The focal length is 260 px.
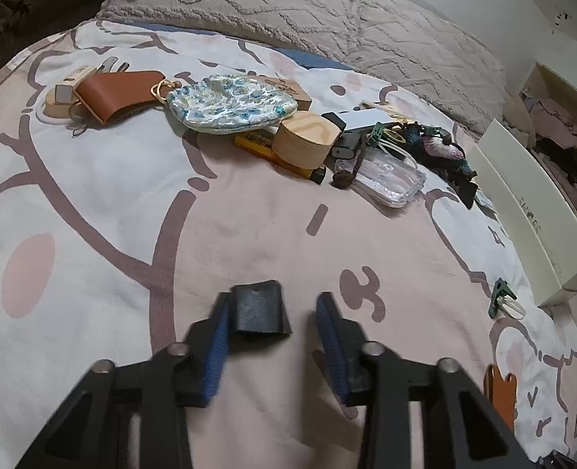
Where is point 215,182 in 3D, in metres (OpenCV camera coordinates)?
(-0.047, -0.033, 0.159)

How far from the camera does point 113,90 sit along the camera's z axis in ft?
0.49

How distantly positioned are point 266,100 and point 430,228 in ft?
0.58

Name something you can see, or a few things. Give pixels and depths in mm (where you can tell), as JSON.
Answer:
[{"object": "bed", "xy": [115, 206], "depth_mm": 121}, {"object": "white shoe box", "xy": [538, 227]}, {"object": "folded brown leather case", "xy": [119, 92], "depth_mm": 152}, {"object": "round wooden box", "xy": [308, 141], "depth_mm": 173}, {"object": "clear plastic case", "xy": [388, 178]}, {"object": "floral pouch", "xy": [231, 103], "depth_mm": 194}]

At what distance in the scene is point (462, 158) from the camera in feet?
0.87

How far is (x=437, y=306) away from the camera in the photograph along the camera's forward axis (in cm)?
15.4

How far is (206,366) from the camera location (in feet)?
0.23

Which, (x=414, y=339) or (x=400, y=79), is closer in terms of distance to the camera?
(x=414, y=339)

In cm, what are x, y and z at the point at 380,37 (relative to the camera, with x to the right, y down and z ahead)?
(26.7, -54.5, 53.7)

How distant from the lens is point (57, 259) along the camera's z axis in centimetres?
8.8

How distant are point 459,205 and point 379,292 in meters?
0.18

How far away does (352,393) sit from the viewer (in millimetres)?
65

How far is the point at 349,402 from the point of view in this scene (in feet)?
0.22

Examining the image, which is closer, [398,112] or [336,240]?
[336,240]

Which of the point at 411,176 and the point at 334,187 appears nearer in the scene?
the point at 334,187

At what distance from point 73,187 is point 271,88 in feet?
0.58

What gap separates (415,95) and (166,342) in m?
0.51

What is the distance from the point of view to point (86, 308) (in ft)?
0.27
